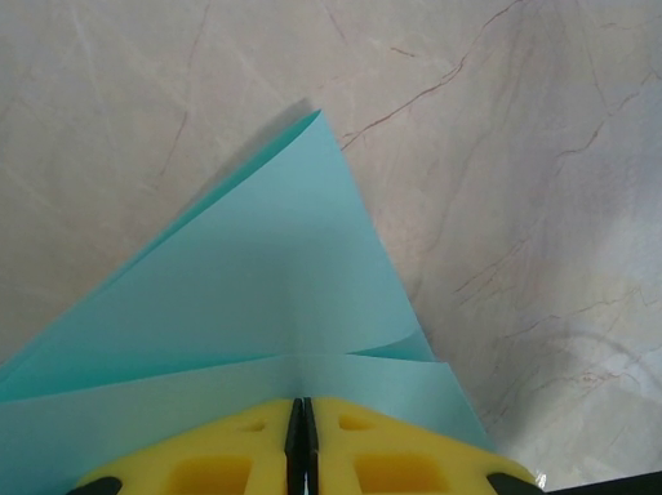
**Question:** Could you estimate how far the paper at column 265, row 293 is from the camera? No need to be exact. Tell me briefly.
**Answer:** About 0.08 m from the camera.

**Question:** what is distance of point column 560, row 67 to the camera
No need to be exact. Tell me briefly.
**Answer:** It's 0.14 m away.

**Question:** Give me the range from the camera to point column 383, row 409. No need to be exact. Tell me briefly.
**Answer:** Its depth is about 0.11 m.

